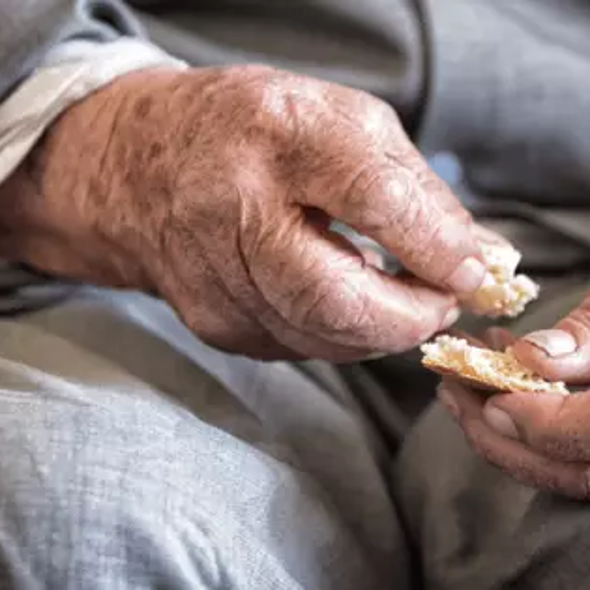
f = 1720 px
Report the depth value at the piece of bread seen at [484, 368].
46.7cm
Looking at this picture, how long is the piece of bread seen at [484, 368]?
4.2cm
